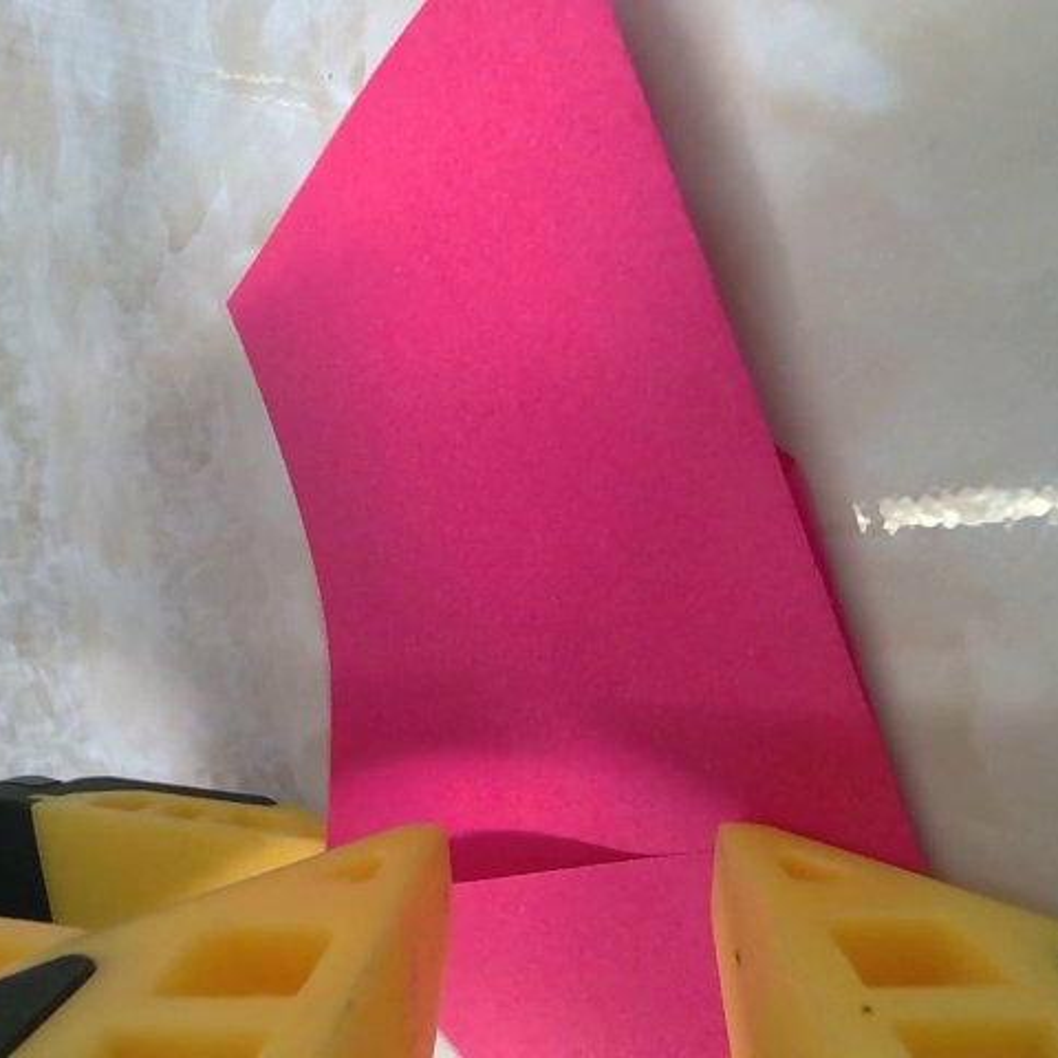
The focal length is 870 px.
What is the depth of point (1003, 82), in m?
0.068
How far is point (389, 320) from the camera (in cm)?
12.1
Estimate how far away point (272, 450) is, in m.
0.159
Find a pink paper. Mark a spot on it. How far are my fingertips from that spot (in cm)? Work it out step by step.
Where the fingertips would meet: at (586, 865), depth ≈ 9.3 cm
Pink paper: at (591, 666), depth ≈ 10.4 cm
Forward = object depth − fingertip depth = 10.4 − 9.3 = 1.1 cm
Right of the fingertips ≈ 0.1 cm
Down from the fingertips ≈ -2.0 cm
Total distance = √(forward² + right² + down²) = √(1.1² + 0.1² + (-2.0)²) = 2.3 cm
